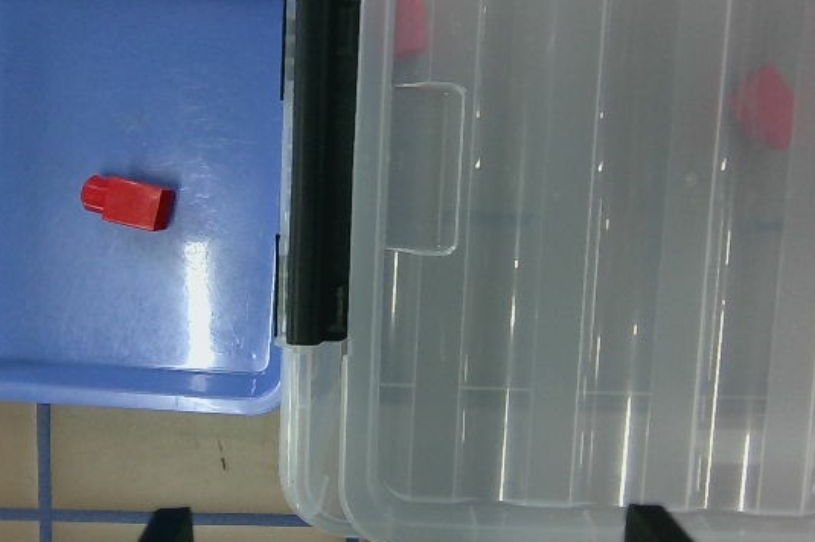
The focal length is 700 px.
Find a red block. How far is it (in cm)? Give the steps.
Location: (128, 200)
Endpoints: (80, 192), (171, 212)
Span in pixels = √((171 - 80)² + (212 - 192)²) = 93 px
Real span ≈ 6.3 cm
Depth = focal length · real span / span in pixels = 700 · 6.3 / 93 = 47.4 cm
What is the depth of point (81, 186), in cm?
52.0
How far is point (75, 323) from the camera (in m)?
0.529
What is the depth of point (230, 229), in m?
0.524
